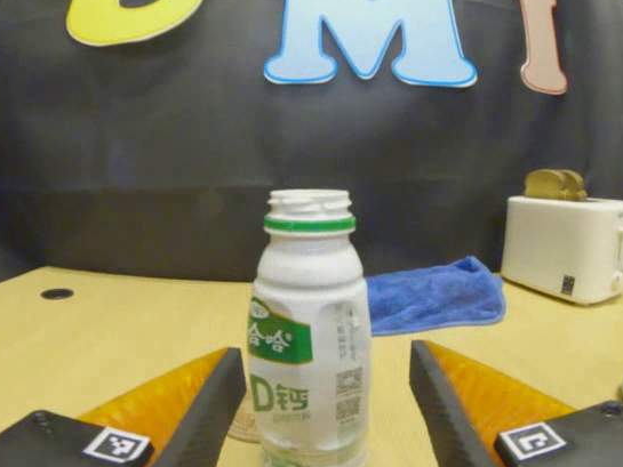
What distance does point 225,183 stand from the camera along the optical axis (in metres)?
0.571

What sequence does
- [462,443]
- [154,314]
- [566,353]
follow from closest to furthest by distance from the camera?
[462,443], [566,353], [154,314]

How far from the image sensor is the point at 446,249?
615mm

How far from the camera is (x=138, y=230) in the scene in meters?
0.594

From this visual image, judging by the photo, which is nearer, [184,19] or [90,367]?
[90,367]

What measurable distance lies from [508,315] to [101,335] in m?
0.526

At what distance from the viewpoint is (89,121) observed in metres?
0.536

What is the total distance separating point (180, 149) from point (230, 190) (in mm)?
115

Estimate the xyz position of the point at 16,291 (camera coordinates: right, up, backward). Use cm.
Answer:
(-53.8, -14.3, -50.3)

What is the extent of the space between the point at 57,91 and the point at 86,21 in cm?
16.7

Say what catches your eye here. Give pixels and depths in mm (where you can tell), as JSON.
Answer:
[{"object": "wooden counter", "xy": [68, 332], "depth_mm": 386}, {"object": "water bottle", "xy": [310, 345]}]

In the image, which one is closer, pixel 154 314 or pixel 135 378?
pixel 135 378

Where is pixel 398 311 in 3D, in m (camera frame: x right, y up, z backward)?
(0.109, -0.115, -0.449)

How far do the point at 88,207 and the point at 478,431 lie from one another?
0.683 metres

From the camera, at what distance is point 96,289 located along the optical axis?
564 millimetres

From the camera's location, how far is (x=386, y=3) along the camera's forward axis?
505 mm

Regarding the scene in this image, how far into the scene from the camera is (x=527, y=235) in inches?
21.31

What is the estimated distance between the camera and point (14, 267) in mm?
602
